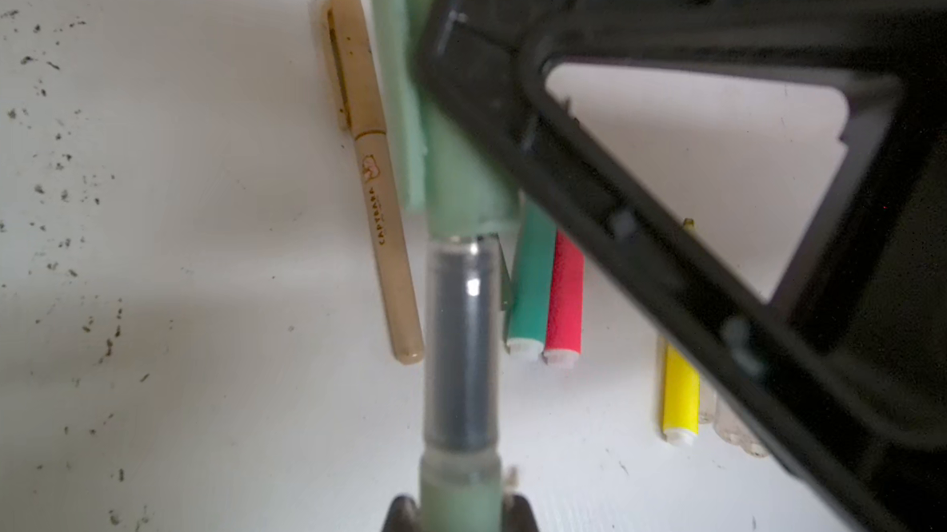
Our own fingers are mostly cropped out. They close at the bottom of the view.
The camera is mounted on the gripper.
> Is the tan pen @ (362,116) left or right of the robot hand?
Left.
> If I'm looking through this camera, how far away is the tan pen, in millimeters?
Around 198 mm.
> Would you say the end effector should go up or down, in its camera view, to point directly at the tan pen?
Up.
